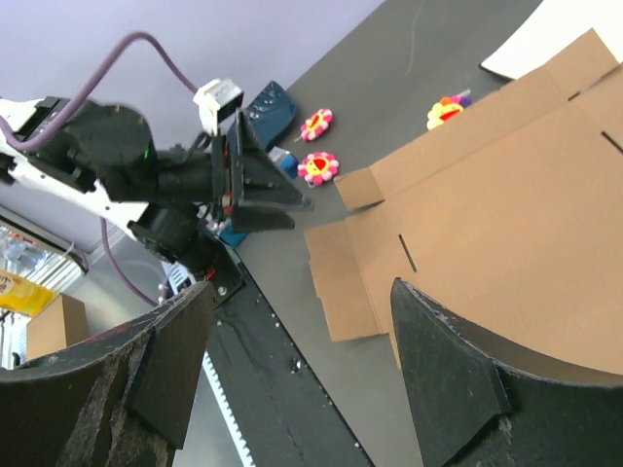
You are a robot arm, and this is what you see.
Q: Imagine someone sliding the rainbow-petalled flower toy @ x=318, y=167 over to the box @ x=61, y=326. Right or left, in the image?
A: Left.
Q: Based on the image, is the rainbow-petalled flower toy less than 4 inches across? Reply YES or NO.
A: YES.
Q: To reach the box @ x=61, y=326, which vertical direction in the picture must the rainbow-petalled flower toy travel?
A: Down.
